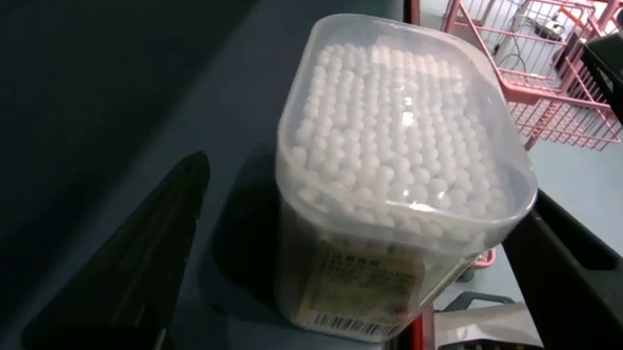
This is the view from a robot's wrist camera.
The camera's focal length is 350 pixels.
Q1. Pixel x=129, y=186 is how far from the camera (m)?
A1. Maybe 0.168 meters.

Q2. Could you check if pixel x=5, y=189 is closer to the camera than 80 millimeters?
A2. Nope

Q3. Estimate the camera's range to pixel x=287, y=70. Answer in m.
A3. Close to 0.238 meters.

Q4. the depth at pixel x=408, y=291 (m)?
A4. Its depth is about 0.088 meters.

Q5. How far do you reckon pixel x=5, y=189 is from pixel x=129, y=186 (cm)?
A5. Just about 5.4 centimeters.

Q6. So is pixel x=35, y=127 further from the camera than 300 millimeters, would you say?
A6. Nope

